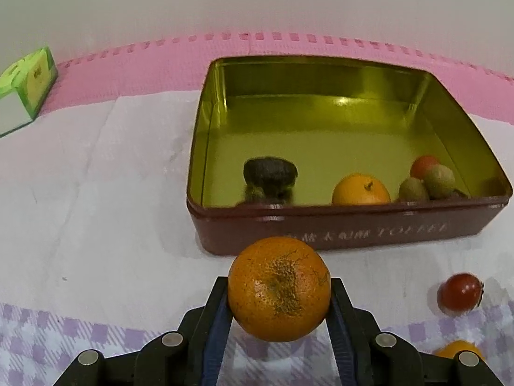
Horizontal move in the image needed to bring the orange at (280, 280) to the red tomato at (461, 293): right.
Judged by distance to the camera, the orange at (280, 280) versus the red tomato at (461, 293) is closer.
